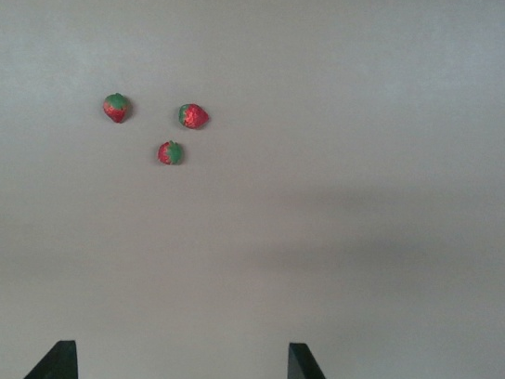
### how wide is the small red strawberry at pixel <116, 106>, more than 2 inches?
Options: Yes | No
No

